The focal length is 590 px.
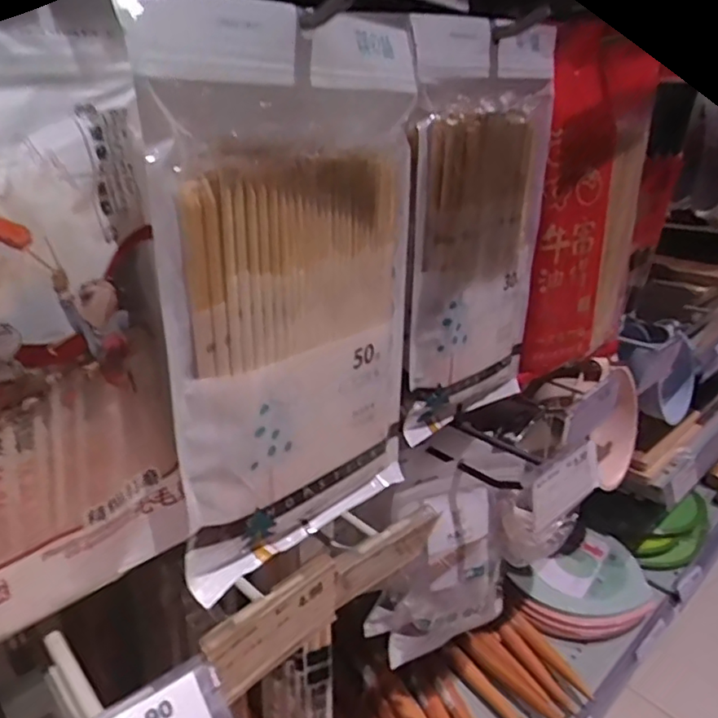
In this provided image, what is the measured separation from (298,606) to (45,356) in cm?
18.2

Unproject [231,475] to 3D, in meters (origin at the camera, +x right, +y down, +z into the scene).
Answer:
(-0.066, 0.061, 0.307)

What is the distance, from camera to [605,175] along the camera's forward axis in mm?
478

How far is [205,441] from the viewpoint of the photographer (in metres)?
0.29

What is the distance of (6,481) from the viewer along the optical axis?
0.25m

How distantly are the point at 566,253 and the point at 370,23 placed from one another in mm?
269

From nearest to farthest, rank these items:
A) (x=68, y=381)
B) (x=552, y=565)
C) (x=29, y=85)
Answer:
(x=29, y=85) → (x=68, y=381) → (x=552, y=565)

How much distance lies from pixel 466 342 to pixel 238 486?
0.667ft

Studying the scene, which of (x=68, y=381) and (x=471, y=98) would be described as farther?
(x=471, y=98)

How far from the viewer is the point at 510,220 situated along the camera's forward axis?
428 millimetres

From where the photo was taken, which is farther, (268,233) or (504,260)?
(504,260)

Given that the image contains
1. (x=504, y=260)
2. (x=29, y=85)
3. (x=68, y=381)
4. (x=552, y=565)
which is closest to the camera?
(x=29, y=85)

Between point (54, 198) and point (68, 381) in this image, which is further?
point (68, 381)

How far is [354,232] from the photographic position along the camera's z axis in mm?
316

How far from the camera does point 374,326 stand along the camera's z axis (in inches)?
13.97

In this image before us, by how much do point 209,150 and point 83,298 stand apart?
82mm

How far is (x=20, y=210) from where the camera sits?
0.725 feet

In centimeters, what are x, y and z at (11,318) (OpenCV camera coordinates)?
(-13.7, -1.6, 23.0)

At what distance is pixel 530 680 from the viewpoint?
0.83 metres

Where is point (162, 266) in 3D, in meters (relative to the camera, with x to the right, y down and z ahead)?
(-0.085, -0.040, 0.253)

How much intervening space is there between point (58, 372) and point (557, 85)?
0.38 metres

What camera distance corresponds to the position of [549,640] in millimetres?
893

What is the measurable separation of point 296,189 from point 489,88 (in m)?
0.17
